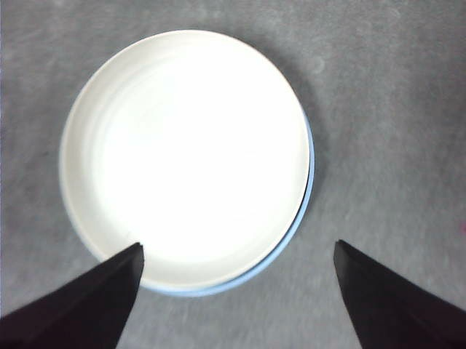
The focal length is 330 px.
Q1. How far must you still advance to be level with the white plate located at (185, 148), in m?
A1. 0.179 metres

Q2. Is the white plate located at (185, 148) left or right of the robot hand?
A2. Left

